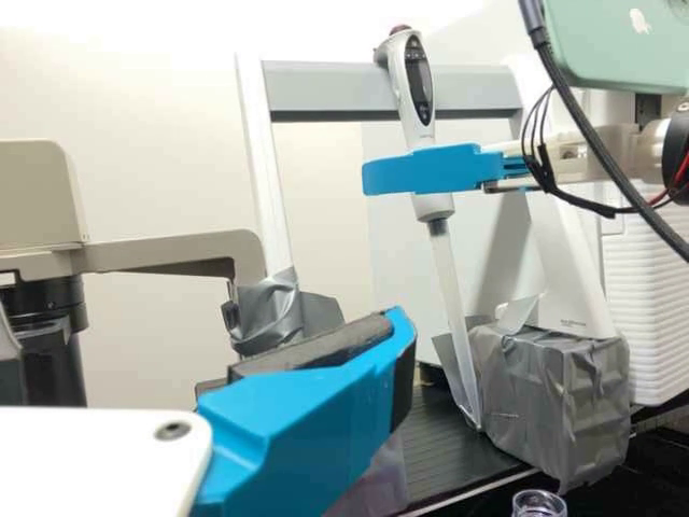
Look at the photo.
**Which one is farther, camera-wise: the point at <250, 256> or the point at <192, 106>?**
the point at <192, 106>

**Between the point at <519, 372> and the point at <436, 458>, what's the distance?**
around 0.118 metres

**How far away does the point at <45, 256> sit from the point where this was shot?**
around 0.290 metres

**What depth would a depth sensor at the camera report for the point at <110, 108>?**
around 0.808 metres

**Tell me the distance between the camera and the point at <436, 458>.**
around 0.464 metres

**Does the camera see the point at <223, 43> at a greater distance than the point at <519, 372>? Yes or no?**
yes

